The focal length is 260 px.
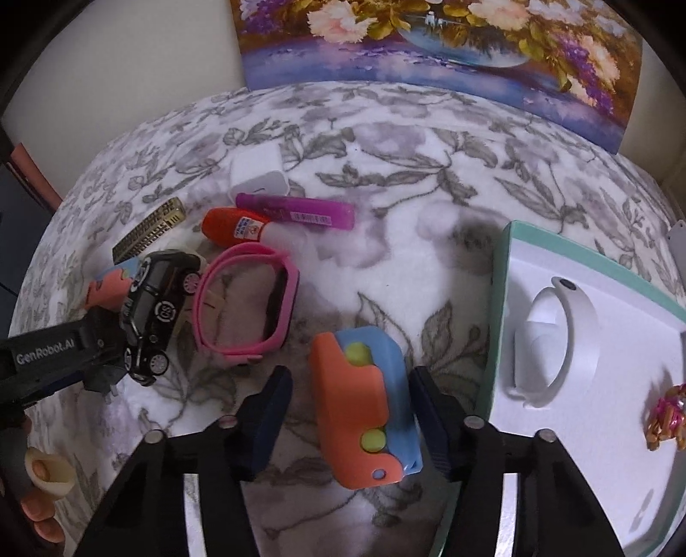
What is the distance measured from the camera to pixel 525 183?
0.167 m

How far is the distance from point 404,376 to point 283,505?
91 mm

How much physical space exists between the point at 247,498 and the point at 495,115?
16.04 inches

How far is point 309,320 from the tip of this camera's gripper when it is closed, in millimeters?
35

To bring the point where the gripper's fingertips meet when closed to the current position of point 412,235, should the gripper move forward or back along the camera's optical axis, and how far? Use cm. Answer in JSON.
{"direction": "forward", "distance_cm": 2.4}

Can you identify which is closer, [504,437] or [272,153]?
[504,437]

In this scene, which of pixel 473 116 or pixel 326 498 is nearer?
pixel 326 498

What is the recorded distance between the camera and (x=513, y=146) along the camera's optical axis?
18.8 centimetres

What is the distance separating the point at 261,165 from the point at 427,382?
0.168 m

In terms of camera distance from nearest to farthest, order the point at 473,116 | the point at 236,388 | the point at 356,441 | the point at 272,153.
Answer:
the point at 356,441 < the point at 236,388 < the point at 272,153 < the point at 473,116

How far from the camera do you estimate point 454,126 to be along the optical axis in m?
0.201

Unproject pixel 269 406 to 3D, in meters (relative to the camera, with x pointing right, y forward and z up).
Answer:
(-0.028, 0.085, -0.037)

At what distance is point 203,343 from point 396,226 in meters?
0.127

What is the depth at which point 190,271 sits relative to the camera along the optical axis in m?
0.112

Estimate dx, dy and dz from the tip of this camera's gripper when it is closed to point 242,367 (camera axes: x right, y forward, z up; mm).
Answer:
(-58, 2, 1)

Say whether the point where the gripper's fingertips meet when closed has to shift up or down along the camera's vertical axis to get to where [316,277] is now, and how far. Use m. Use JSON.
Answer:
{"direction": "up", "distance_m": 0.051}

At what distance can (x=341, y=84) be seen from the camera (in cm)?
25.8

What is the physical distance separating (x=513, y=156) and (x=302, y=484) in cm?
29.5

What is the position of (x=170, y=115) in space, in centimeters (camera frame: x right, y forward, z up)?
(-33.1, 31.5, 35.0)

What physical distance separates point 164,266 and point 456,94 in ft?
1.177

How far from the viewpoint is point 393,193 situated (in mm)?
168

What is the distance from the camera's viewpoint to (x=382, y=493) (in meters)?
0.101

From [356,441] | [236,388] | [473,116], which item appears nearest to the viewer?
[356,441]

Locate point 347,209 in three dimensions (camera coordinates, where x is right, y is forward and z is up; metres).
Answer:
(0.000, 0.146, 0.053)

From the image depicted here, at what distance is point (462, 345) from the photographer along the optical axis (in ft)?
0.414

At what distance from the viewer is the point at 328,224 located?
0.509 ft

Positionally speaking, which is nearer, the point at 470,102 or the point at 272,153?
the point at 272,153
